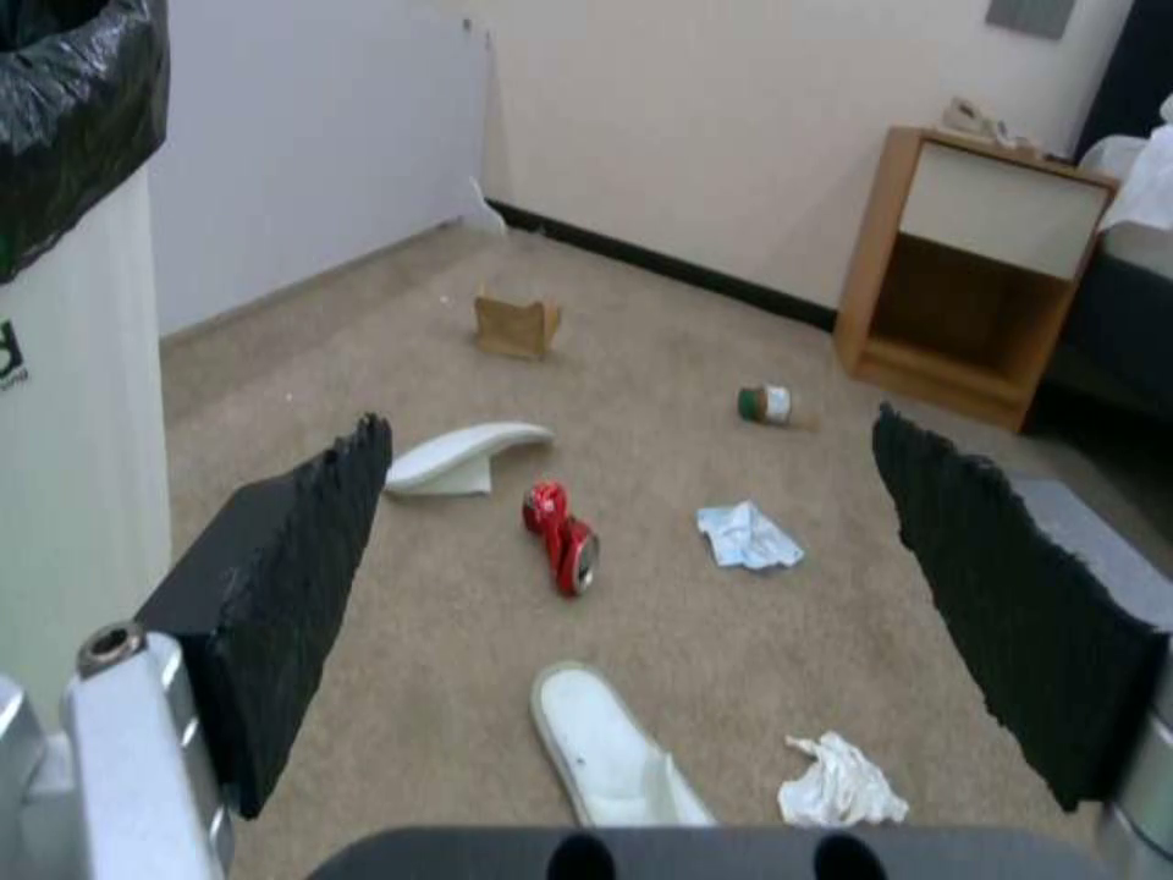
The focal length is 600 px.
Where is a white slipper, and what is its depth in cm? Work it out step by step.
Location: (621, 780)
Opposite edges: (567, 790), (647, 735)
Apparent size = √((647 - 567)² + (790 - 735)²) = 97 px
Actual size ≈ 8.0 cm
Distance from the camera = focal length · actual size / apparent size = 600 · 8.0 / 97 = 49.5 cm
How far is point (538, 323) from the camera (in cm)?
109.5
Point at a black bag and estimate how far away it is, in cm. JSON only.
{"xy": [83, 62], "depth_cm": 17.9}
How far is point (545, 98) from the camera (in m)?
1.74
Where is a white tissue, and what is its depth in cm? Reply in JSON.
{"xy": [743, 539], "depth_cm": 79.4}
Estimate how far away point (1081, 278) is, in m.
1.30
